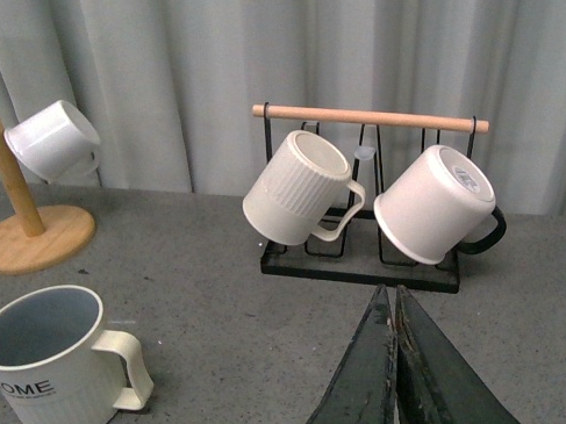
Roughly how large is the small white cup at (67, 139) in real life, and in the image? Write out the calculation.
True size ≈ 8.2 cm
Opposite edges: (24, 164), (92, 126)
Size in pixels = √((92 − 24)² + (164 − 126)²) = 78 px
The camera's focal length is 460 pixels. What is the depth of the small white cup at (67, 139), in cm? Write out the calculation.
Distance = focal length × true size / size in pixels = 460 × 8.2 / 78 = 48.4 cm
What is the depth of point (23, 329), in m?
0.353
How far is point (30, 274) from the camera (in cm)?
53.1
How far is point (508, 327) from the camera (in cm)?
47.1
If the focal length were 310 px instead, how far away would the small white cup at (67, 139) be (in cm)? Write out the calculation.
Distance = focal length × true size / size in pixels = 310 × 8.2 / 78 = 32.6 cm
